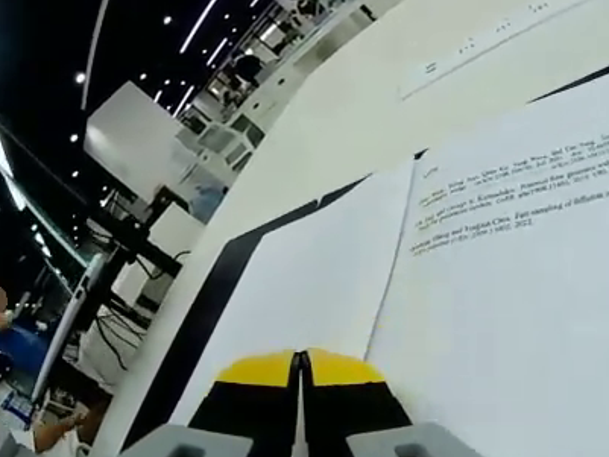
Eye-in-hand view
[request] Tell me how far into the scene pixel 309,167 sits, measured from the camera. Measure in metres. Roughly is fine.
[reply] 0.39 metres
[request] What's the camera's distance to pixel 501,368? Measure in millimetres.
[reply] 83 millimetres
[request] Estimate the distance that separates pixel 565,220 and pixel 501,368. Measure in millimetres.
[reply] 60 millimetres
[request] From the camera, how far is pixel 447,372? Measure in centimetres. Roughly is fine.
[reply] 10 centimetres
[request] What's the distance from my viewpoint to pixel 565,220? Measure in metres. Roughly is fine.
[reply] 0.09 metres
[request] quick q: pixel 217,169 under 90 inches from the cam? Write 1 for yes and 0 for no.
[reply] 0
